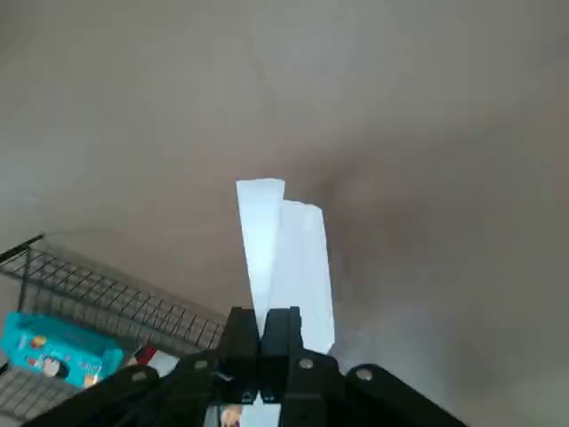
Query: Estimate how far from the lens the point at 72,120 is. Answer in centimetres.
Result: 32.1 centimeters
Query: The point at 253,217: less than 30 centimeters from camera? Answer yes or no.
Result: yes
Query: What distance is the point at 159,304 from the camera at in centimetres?
Result: 37.8 centimeters
